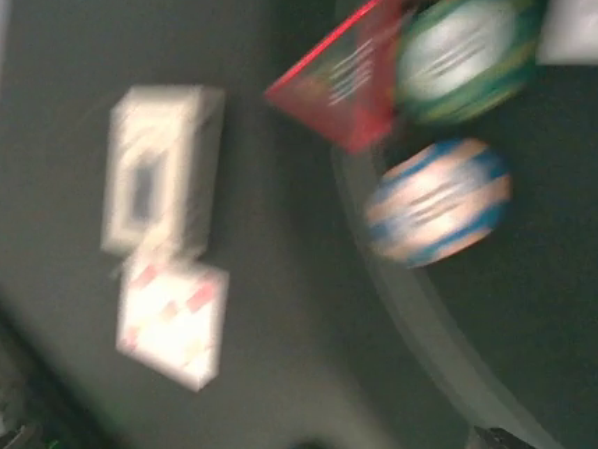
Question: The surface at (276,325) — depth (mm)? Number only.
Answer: 272

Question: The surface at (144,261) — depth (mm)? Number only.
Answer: 342

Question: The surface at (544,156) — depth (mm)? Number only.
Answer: 197

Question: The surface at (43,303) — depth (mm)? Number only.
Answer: 431

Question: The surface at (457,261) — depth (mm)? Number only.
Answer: 215

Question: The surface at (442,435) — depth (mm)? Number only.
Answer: 217

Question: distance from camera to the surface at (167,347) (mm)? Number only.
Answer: 326

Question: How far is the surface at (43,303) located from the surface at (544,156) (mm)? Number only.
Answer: 386

